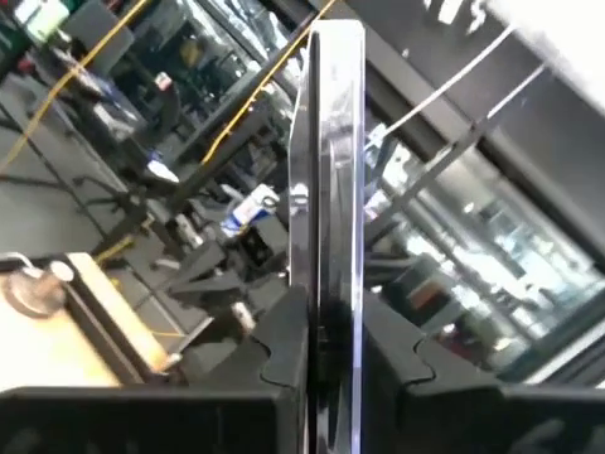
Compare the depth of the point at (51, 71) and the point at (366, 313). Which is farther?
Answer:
The point at (51, 71)
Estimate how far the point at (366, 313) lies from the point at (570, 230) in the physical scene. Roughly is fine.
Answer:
3.9 m
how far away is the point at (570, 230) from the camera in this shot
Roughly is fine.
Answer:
3.3 m
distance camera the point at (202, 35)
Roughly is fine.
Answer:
3.5 m
